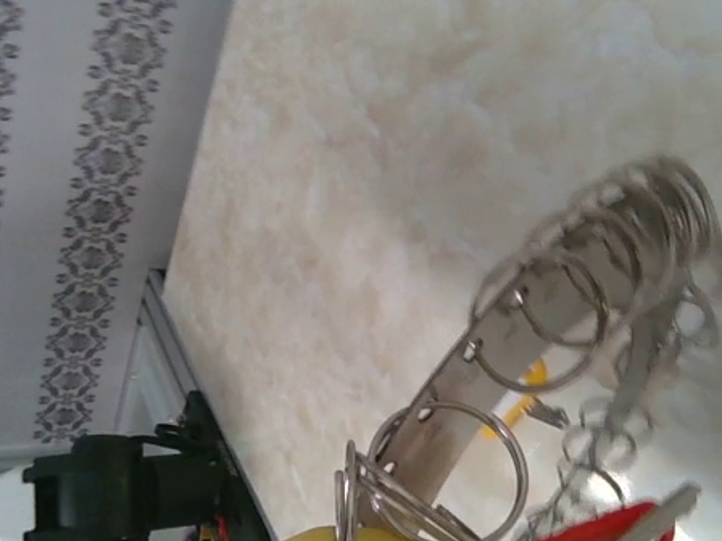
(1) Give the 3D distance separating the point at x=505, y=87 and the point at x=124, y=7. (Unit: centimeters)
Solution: My estimate is 46.2 cm.
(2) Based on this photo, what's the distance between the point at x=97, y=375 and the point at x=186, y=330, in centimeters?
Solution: Around 23.2 cm.
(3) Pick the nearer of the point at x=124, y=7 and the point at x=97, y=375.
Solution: Pretty sure it's the point at x=124, y=7.
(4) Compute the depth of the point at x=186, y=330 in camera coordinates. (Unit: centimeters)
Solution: 65.5 cm from the camera.
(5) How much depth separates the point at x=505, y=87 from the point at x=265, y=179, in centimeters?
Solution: The gap is 20.9 cm.
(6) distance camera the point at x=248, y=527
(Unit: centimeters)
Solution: Maybe 48.6 cm.
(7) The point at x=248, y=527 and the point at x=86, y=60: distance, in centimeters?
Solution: About 47.2 cm.
